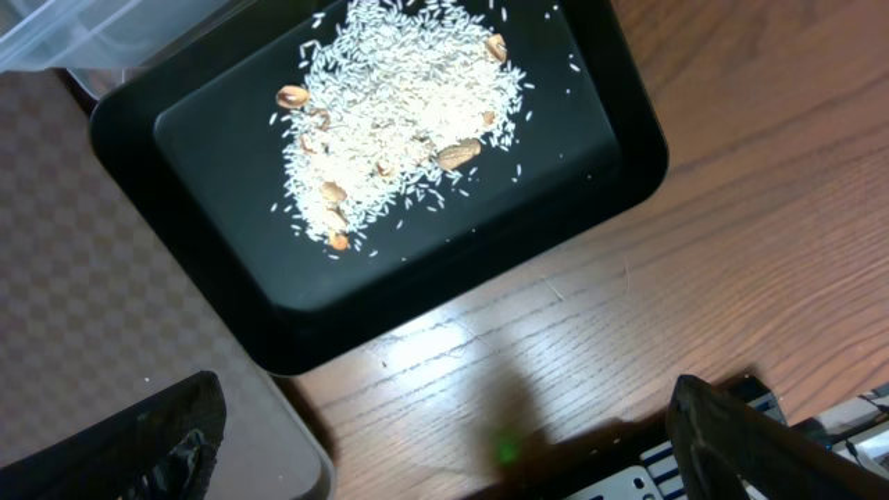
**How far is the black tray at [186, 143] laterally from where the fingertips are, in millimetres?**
Roughly 157 mm to the left for the black tray at [186, 143].

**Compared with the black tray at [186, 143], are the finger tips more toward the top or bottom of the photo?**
The finger tips are nearer the bottom of the photo than the black tray at [186, 143].

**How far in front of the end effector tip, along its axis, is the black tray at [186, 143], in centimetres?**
Roughly 20.4 cm ahead of the tips.

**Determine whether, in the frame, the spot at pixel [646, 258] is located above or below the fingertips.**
The spot at pixel [646, 258] appears above the fingertips in the frame.

